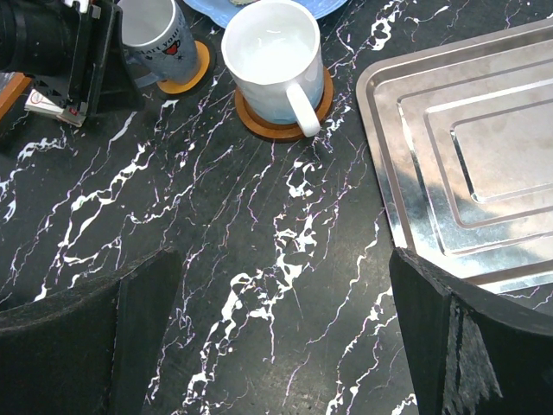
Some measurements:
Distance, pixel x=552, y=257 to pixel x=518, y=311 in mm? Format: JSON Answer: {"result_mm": 316}
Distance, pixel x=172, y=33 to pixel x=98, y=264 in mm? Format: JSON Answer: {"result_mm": 254}
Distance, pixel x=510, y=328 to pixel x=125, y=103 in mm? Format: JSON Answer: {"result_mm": 407}
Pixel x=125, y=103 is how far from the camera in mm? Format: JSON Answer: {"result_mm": 397}
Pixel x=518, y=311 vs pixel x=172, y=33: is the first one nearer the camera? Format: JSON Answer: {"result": true}
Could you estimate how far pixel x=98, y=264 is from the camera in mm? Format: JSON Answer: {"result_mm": 420}
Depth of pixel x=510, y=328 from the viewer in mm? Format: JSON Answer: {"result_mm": 65}
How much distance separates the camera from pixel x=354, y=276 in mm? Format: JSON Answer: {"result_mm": 359}
